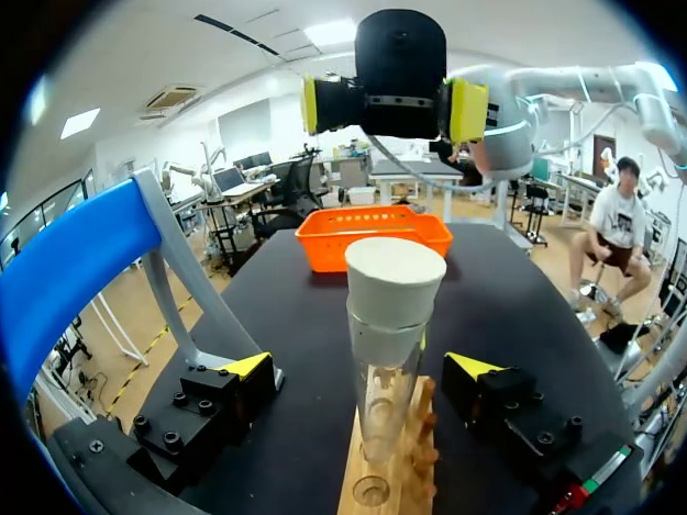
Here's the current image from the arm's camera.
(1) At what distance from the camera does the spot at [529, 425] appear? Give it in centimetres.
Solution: About 4 centimetres
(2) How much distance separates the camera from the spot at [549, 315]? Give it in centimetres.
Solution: About 27 centimetres
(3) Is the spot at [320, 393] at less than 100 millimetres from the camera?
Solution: No
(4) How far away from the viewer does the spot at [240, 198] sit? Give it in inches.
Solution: About 69 inches
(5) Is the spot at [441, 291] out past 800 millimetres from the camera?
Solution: No
